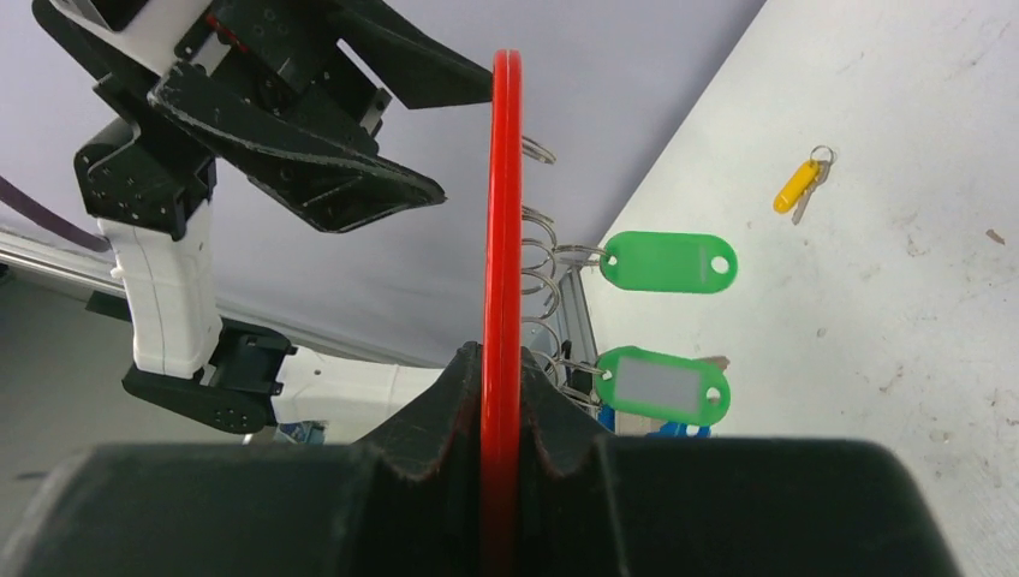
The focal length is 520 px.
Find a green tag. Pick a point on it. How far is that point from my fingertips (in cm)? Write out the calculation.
Where the fingertips would meet: at (495, 351), depth ≈ 14.9 cm
Green tag: at (656, 385), depth ≈ 18.3 cm
Ahead = object depth - fingertip depth = 18.3 - 14.9 = 3.4 cm
Right of the fingertips ≈ 5.6 cm
Down from the fingertips ≈ 1.6 cm
Distance = √(ahead² + right² + down²) = √(3.4² + 5.6² + 1.6²) = 6.7 cm
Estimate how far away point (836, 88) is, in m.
0.423
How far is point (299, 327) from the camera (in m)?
0.870
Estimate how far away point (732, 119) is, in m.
0.548
